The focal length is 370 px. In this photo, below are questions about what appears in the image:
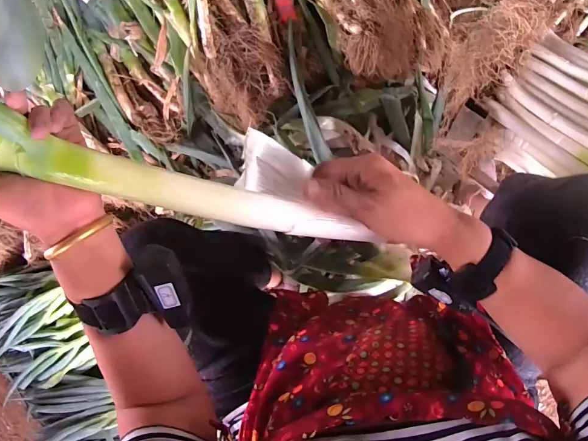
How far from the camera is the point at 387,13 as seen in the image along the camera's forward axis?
0.637 meters

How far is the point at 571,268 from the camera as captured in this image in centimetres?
32.4

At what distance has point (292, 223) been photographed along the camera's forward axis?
0.289m

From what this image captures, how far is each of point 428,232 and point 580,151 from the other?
0.356 meters

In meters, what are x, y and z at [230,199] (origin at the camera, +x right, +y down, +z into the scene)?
(-0.046, -0.015, 0.268)

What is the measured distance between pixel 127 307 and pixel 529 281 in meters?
0.319

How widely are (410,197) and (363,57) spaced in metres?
0.511

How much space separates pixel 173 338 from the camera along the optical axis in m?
0.315

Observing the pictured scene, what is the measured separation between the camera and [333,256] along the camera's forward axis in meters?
0.752

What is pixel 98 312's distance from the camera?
0.252 metres

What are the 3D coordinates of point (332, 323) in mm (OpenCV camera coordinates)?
(49, 137, 478)

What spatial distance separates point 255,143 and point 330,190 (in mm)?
84

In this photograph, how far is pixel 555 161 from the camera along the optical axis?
45.6cm

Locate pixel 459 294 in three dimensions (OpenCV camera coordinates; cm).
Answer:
(15.2, 7.4, 32.1)

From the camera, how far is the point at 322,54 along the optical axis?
28.11 inches

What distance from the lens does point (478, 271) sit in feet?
0.903
